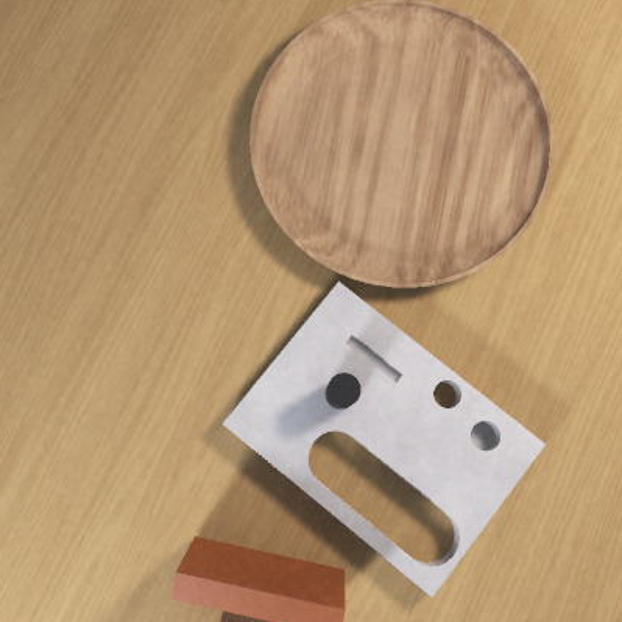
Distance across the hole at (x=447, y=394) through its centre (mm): 22mm
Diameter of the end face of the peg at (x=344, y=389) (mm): 24mm
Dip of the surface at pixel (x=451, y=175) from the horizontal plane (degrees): 0 deg
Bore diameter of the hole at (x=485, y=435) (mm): 23mm
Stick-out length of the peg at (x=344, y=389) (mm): 44mm
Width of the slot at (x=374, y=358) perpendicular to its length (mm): 9mm
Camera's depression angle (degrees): 80 deg
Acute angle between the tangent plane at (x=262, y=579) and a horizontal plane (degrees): 77 deg
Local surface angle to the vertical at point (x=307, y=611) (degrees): 77 deg
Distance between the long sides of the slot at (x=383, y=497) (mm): 43mm
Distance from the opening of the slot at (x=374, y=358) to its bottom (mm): 5mm
